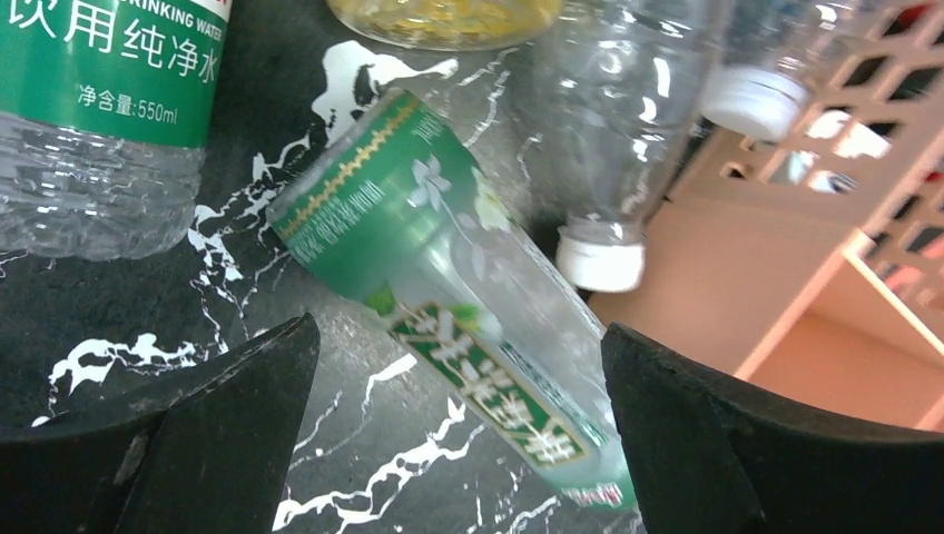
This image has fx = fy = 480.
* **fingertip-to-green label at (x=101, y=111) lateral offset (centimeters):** left: 8.4
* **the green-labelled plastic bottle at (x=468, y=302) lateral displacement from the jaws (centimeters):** right: 0.3
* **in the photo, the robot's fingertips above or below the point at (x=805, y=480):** above
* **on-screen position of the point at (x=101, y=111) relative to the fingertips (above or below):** above
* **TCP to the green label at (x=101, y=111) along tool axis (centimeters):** 2.0
